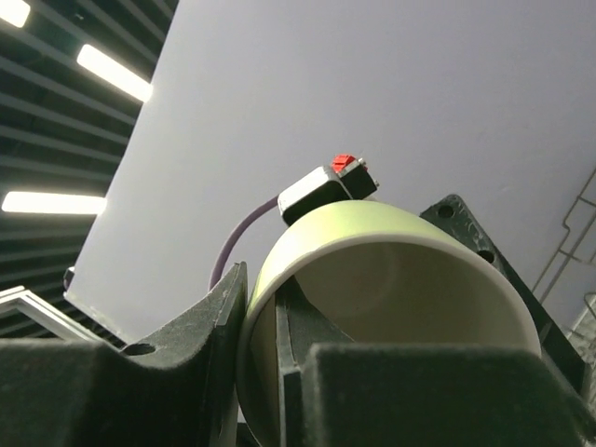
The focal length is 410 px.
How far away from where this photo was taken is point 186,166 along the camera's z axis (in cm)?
77.3

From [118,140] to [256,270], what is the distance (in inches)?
104.94

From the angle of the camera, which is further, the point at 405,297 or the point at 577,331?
the point at 577,331

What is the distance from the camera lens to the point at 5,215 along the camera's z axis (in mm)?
2414

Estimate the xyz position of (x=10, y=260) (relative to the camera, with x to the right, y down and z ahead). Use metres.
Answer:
(-1.973, 0.253, 2.652)

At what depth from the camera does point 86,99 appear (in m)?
2.45

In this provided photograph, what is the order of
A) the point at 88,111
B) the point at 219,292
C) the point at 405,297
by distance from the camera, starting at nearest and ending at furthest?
the point at 219,292 < the point at 405,297 < the point at 88,111

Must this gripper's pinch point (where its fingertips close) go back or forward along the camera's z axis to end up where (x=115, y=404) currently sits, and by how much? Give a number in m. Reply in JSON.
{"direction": "back", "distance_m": 0.112}

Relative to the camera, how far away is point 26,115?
223.3 centimetres

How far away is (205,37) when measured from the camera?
74.4 cm

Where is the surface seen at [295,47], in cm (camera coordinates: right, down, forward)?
(-0.5, -31.5, 71.9)

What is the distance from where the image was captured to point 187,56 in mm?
754

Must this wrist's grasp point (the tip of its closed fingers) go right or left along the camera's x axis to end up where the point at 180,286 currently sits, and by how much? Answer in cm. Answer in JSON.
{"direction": "left", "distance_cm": 22.3}

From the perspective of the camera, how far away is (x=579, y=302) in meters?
0.65

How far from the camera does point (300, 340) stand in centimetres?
7.9

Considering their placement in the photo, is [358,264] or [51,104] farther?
[51,104]

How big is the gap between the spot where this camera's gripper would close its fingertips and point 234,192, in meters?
0.62

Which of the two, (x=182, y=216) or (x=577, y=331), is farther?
(x=182, y=216)

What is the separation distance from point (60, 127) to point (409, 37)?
2466mm

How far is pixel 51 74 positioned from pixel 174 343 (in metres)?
2.65

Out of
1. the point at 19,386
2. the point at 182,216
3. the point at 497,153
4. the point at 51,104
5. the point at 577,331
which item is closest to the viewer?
the point at 19,386

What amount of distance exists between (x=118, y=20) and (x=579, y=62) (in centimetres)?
238.4

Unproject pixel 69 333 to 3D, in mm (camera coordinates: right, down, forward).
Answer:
(-465, 224, 794)

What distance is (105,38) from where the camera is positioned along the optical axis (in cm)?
226.1

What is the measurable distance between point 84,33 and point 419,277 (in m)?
2.53

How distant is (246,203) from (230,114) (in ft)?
0.56

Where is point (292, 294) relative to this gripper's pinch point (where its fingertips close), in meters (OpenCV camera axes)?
(0.012, 0.001, -0.040)
